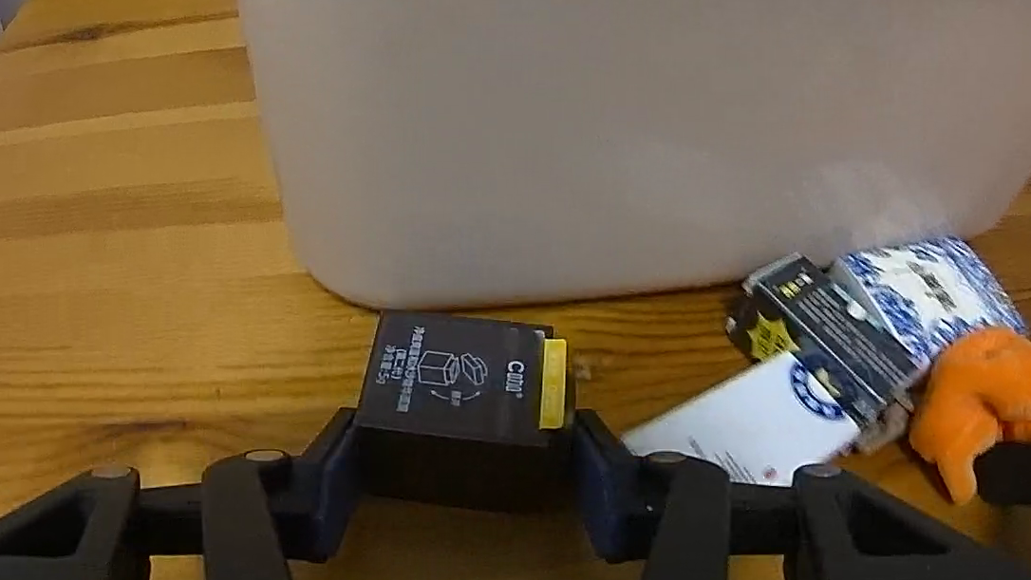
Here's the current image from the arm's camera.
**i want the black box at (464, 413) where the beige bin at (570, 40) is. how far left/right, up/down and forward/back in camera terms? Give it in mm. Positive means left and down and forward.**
[-20, -70, -5]

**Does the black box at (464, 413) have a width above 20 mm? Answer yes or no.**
Yes.

